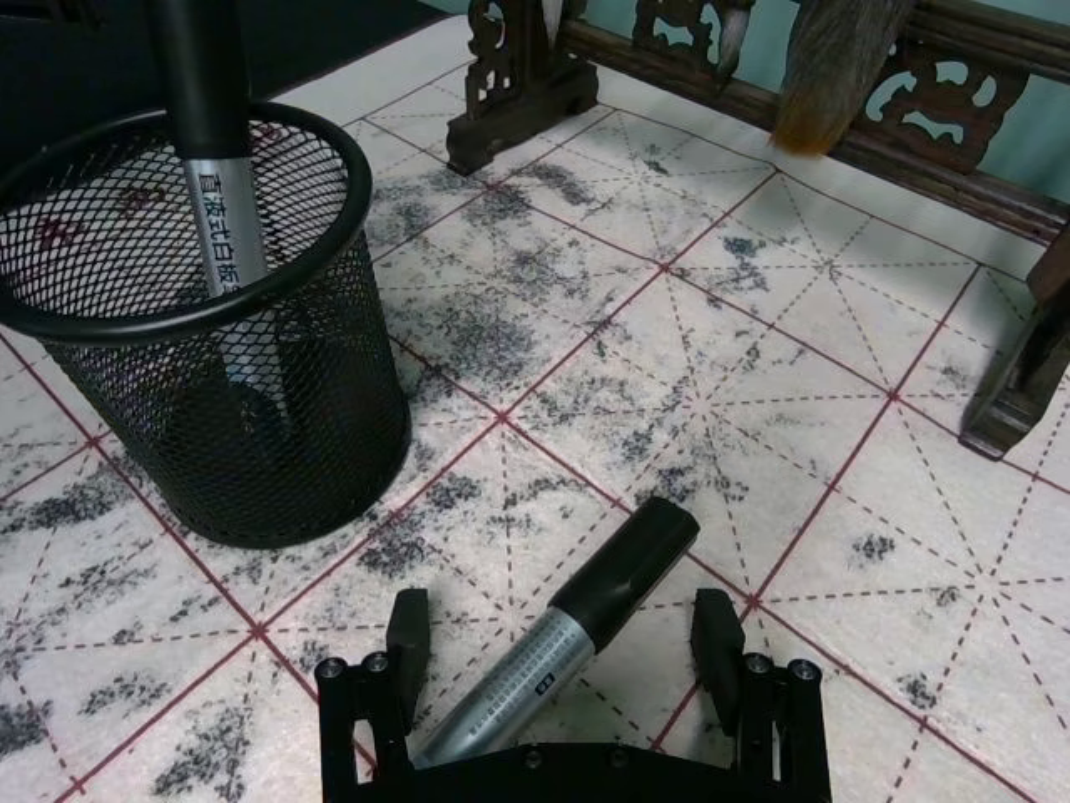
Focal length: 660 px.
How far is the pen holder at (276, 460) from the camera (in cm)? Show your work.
Real size ≈ 12.1 cm
Edges: (164, 117), (232, 544)
Size in pixels = √((232 − 164)² + (544 − 117)²) = 432 px
Depth = focal length × real size / size in pixels = 660 × 12.1 / 432 = 18.5 cm
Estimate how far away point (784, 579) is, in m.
0.194
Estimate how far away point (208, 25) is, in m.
0.153
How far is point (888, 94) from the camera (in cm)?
23.1
